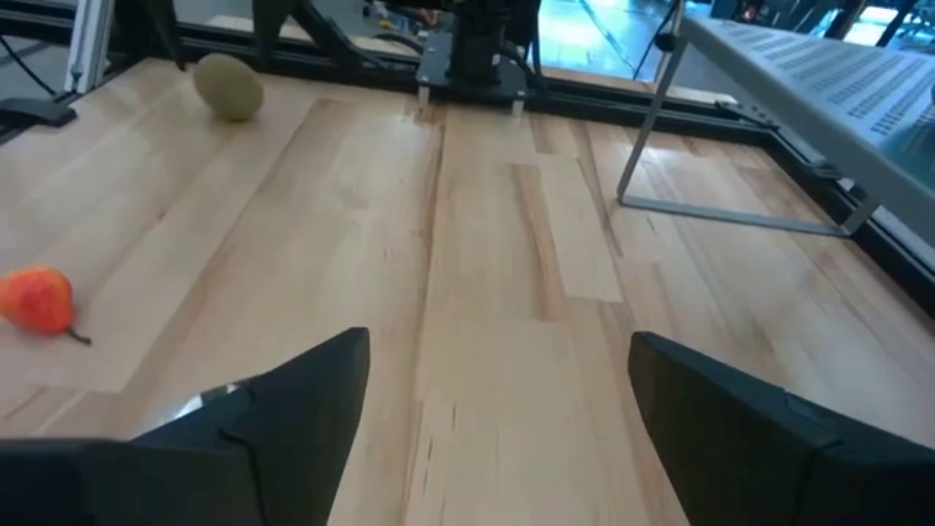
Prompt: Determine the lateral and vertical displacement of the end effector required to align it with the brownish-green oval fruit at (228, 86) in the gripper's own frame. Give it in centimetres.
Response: It's 21.6 centimetres left and 5.8 centimetres up in the gripper's frame.

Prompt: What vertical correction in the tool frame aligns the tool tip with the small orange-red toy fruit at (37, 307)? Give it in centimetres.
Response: You'd move 4.6 centimetres down.

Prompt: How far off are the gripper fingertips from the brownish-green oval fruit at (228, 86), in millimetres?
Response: roughly 411 millimetres

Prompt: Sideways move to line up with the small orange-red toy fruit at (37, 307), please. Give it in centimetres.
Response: It's 22.4 centimetres left.

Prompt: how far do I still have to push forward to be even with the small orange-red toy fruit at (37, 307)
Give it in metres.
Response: I'd say 0.117 metres.

